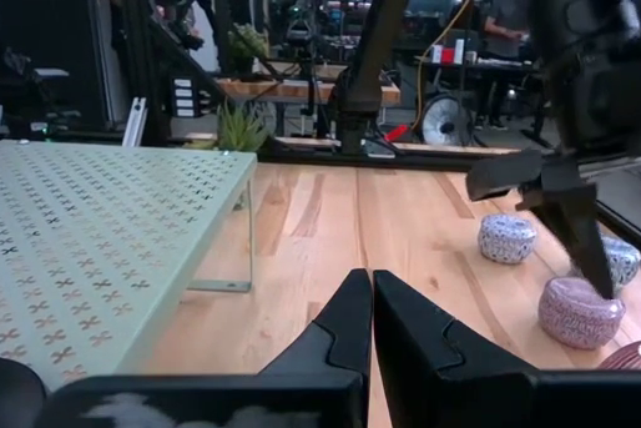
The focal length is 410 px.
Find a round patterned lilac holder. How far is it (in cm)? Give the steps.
Position in the image: (506, 236)
Endpoints: (479, 232), (533, 246)
Apparent size = √((533 - 479)² + (246 - 232)²) = 56 px
Real size ≈ 6.0 cm
Distance = focal length × real size / apparent size = 410 × 6.0 / 56 = 43.9 cm
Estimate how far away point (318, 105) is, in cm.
172.5
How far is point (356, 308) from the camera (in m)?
0.081
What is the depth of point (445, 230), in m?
0.533
